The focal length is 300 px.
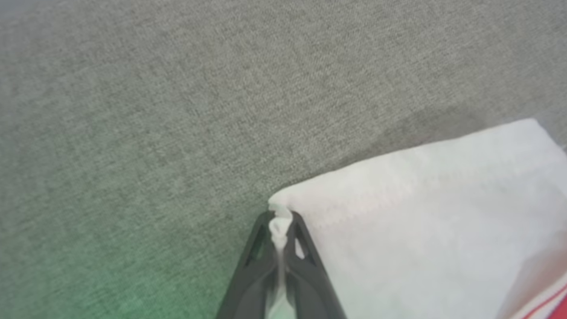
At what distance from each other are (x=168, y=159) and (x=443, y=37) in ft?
0.433

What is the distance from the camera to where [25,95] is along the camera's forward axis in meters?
0.098

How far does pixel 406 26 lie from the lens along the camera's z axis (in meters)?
0.134

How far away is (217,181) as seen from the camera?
10.5 centimetres

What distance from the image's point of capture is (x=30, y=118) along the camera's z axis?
0.097 m

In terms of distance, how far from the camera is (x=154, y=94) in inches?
4.19

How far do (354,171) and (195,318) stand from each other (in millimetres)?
74

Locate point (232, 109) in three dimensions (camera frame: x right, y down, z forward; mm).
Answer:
(-18, -19, 111)

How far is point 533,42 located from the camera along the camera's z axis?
15.0 centimetres

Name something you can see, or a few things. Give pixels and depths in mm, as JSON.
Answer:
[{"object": "white panel", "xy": [430, 215], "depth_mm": 111}]

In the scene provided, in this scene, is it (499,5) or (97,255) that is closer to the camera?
(97,255)

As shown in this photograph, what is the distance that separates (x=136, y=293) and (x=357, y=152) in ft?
0.304

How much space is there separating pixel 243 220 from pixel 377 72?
0.082 metres

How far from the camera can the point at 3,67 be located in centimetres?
9.9

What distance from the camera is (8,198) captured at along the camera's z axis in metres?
0.091

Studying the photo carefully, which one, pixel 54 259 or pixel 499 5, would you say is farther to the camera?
pixel 499 5

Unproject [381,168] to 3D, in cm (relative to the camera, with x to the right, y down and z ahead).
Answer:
(3.6, 0.3, 10.8)

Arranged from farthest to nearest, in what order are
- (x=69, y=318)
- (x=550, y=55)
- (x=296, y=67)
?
(x=550, y=55) → (x=296, y=67) → (x=69, y=318)
